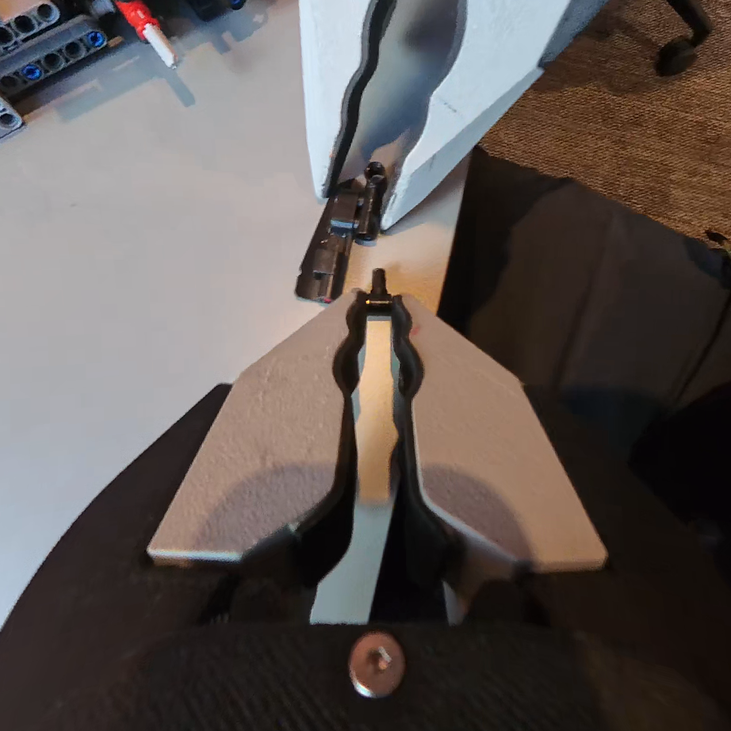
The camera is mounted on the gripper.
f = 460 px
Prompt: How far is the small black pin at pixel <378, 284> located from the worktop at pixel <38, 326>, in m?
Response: 0.110 metres

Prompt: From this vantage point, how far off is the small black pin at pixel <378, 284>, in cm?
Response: 14.9 centimetres

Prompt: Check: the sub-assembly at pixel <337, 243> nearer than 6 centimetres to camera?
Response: No

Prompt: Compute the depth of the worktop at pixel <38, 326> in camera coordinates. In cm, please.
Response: 15.3 centimetres

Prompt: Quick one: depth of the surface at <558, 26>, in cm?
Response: 10.8 centimetres

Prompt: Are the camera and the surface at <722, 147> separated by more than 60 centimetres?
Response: Yes

